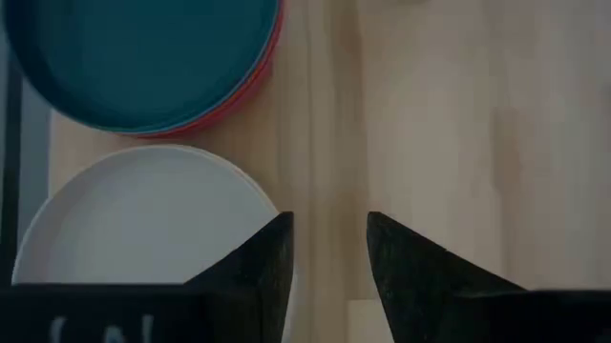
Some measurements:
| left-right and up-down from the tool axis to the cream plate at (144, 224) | Left 5.3 inches / down 2.4 inches |
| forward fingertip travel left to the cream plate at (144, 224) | 4.3 inches |
